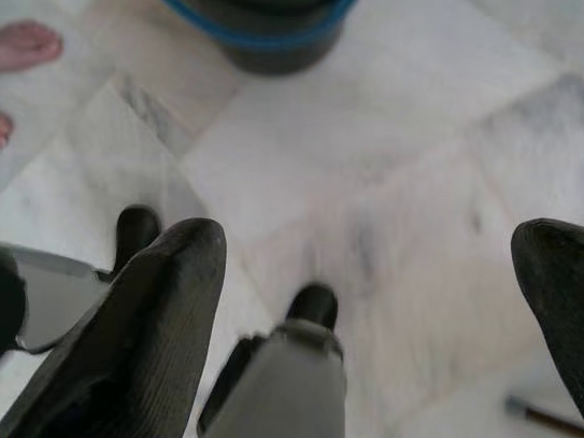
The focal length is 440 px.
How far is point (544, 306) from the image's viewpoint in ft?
0.293

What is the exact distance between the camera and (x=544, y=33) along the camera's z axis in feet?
2.074

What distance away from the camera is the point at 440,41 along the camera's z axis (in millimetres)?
644

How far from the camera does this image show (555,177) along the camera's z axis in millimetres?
635

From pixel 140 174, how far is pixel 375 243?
38.4cm

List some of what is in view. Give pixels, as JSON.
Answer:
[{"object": "bin", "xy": [274, 28]}]

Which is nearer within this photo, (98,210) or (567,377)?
(567,377)

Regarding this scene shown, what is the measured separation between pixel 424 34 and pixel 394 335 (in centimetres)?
45.2

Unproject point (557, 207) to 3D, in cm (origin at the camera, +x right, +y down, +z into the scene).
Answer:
(39.2, -1.8, 63.4)

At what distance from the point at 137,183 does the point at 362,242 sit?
36.6cm

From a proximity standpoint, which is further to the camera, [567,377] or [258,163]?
[258,163]

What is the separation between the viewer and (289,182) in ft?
2.192

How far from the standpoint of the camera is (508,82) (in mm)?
637

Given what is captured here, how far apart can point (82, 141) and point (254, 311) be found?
0.390 metres

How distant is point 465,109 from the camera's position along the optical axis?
642mm

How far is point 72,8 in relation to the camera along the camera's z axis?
0.725 meters

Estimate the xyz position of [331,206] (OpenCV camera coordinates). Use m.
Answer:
(0.059, -0.020, 0.661)
